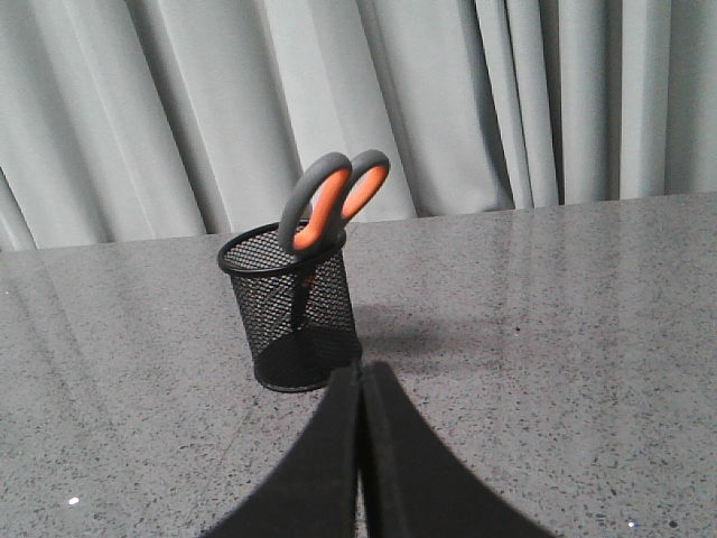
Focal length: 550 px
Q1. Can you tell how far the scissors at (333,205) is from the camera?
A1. Looks like 312 millimeters.

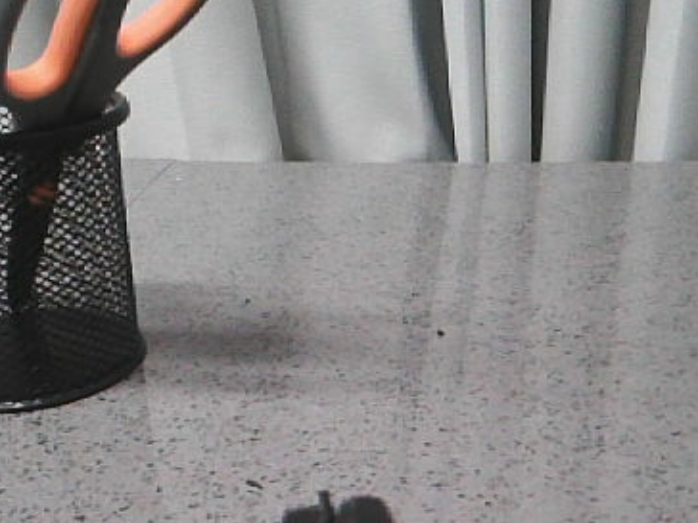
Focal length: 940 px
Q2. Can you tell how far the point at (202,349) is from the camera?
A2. Looks like 365 millimeters.

